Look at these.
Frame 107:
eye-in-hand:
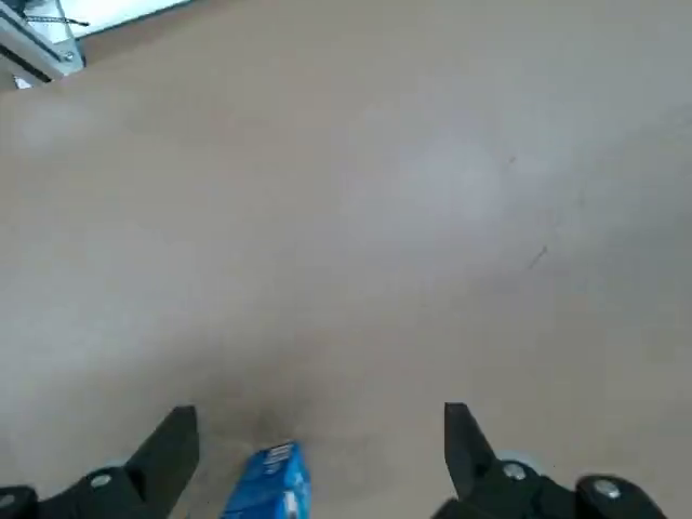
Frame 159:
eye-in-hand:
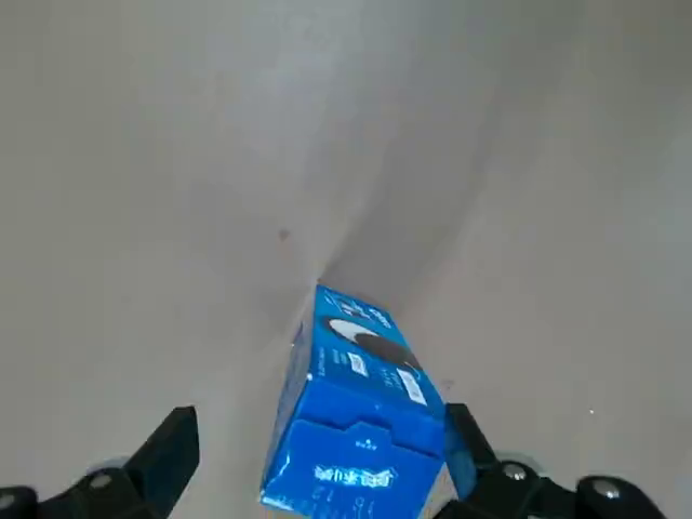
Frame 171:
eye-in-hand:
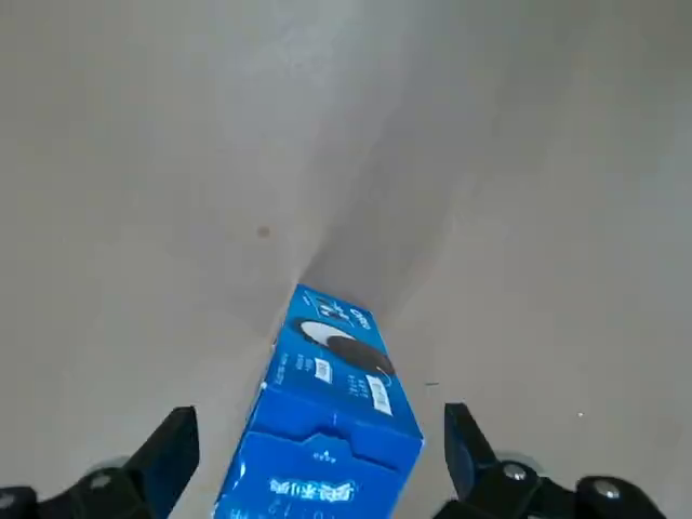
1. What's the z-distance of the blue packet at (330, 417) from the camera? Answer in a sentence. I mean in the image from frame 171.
The camera is 5.6 inches from the blue packet at (330, 417).
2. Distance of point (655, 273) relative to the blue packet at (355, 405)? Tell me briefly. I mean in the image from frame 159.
About 12.4 inches, straight-line.
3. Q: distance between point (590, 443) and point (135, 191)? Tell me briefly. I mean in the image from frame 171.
About 16.0 inches apart.
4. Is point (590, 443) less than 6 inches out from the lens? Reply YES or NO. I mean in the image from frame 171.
NO
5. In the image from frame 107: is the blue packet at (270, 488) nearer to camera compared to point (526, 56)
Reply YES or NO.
YES
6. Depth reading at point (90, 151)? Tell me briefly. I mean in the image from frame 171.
Depth: 11.6 inches.
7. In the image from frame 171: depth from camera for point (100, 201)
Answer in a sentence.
I'd estimate 11.8 inches.
